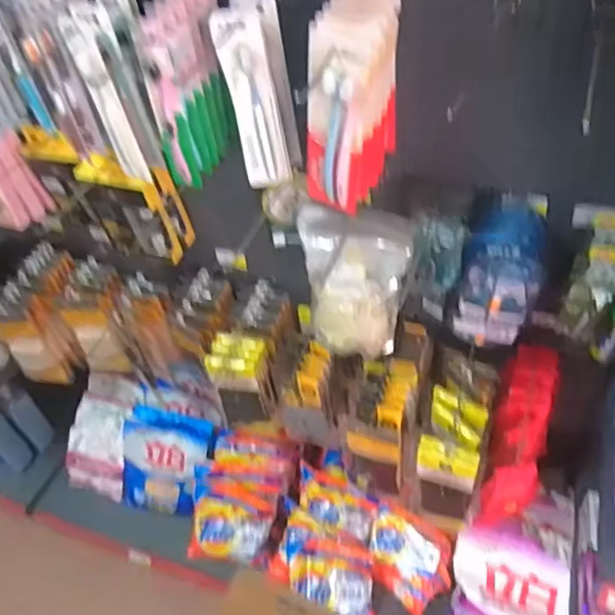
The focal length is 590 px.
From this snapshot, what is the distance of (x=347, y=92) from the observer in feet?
1.958

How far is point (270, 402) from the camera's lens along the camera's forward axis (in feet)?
3.582

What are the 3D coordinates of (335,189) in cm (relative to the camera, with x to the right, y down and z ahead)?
(3.4, -14.3, 71.2)

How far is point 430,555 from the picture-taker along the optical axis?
116.5cm

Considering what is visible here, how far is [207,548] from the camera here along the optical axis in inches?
49.89

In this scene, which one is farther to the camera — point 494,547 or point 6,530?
point 6,530

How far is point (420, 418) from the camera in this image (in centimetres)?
103.7

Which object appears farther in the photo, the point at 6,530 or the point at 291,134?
the point at 6,530

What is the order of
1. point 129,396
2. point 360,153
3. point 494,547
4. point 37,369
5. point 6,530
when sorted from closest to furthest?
point 360,153 < point 494,547 < point 37,369 < point 129,396 < point 6,530

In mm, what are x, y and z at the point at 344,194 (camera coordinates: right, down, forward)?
(45, -136, 710)

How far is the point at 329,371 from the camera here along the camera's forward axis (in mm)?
1021

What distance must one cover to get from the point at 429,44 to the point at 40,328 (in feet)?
2.978

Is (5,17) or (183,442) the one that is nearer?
(5,17)

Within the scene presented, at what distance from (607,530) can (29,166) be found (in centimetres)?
108.9

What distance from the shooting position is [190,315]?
1.099m

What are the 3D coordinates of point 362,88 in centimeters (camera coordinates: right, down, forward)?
(5.7, -22.6, 60.1)

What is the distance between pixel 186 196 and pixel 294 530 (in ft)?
2.361

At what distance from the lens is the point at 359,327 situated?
2.745 ft

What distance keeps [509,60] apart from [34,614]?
1.792 metres

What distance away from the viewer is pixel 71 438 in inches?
56.12

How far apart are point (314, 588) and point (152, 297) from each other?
0.647 meters

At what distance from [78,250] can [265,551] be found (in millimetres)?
741

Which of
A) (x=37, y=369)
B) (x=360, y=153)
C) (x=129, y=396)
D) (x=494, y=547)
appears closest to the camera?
(x=360, y=153)
